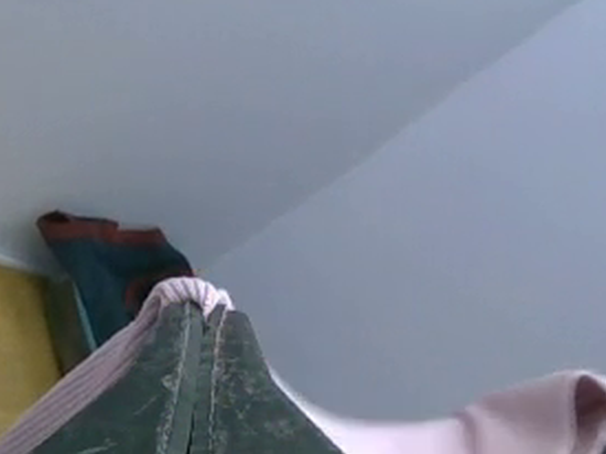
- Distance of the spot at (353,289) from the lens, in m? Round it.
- The spot at (353,289) sits about 1.03m away.
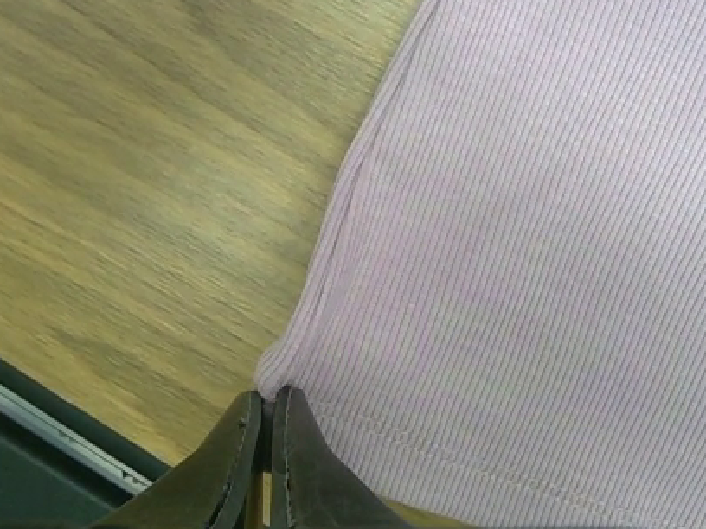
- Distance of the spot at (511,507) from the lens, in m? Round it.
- The spot at (511,507) sits about 0.17m away.
